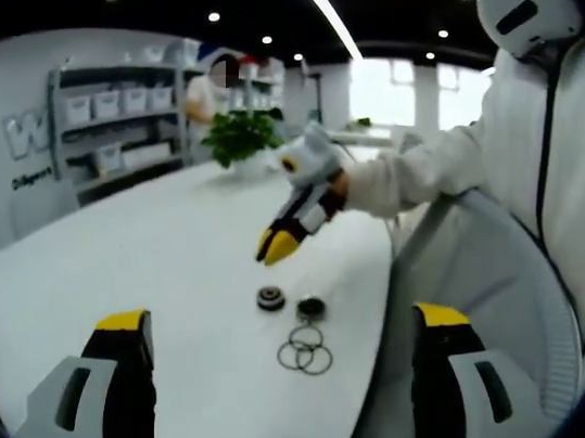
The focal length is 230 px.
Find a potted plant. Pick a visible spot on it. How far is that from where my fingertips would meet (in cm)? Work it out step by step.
Where the fingertips would meet: pixel (284, 311), depth ≈ 11.6 cm
Potted plant: pixel (240, 139), depth ≈ 89.4 cm
Ahead = object depth − fingertip depth = 89.4 − 11.6 = 77.8 cm
Right of the fingertips ≈ -15.6 cm
Down from the fingertips ≈ -31.9 cm
Total distance = √(ahead² + right² + down²) = √(77.8² + (-15.6)² + (-31.9)²) = 85.5 cm
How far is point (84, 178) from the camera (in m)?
1.803
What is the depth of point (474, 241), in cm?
20.1
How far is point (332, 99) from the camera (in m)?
5.032
